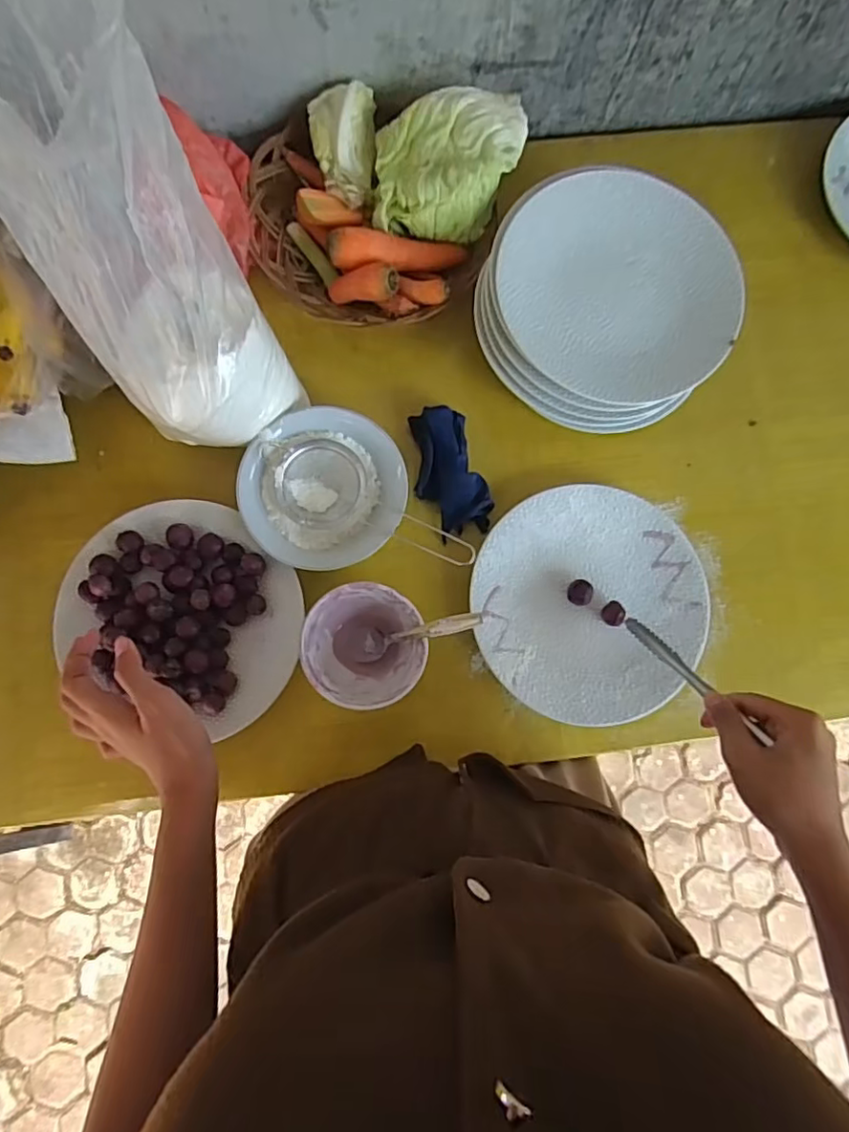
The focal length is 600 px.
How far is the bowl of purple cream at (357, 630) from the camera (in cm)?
49.2
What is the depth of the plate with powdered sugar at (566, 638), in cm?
53.0
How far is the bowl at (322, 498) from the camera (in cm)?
53.2
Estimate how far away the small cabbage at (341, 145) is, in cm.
53.7
